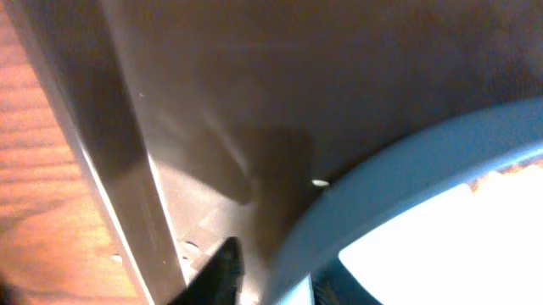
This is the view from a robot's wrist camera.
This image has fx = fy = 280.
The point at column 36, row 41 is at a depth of 8cm.
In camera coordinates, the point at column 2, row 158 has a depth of 10cm.
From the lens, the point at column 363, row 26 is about 8cm away.
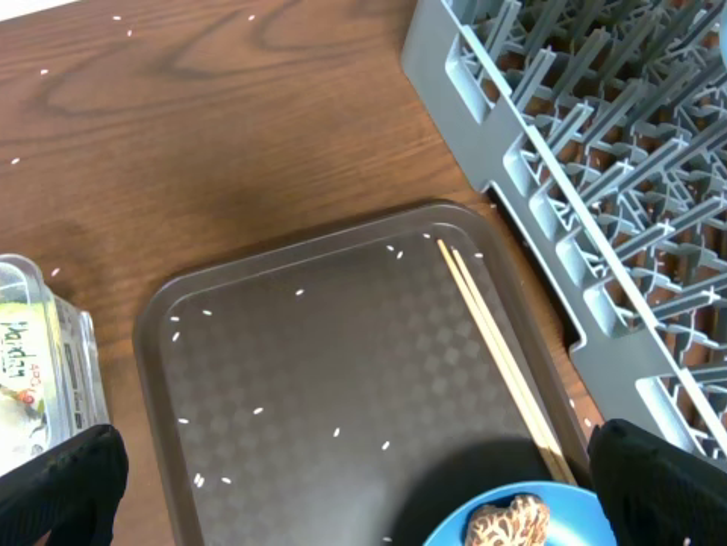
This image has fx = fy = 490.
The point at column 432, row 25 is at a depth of 40cm.
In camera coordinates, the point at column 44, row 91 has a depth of 43cm.
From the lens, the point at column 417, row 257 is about 41cm away.
